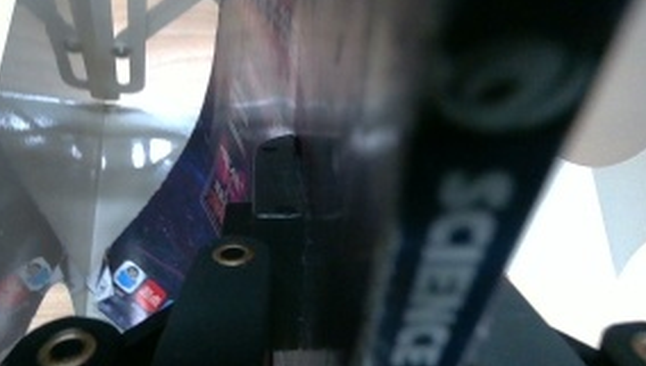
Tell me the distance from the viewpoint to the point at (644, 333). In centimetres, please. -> It's about 7 centimetres away.
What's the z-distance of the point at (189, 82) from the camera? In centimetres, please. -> Estimated at 29 centimetres.
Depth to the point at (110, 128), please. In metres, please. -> I'd estimate 0.26 metres.
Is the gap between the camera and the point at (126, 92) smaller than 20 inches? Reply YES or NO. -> YES
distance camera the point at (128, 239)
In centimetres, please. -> Approximately 25 centimetres.
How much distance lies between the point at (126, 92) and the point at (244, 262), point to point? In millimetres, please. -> The distance is about 220 millimetres.
